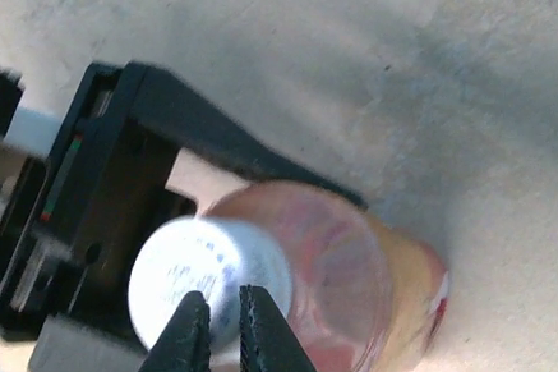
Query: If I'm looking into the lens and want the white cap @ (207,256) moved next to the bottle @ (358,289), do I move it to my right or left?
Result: left
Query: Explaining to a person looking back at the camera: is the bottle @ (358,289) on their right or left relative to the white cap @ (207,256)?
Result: left
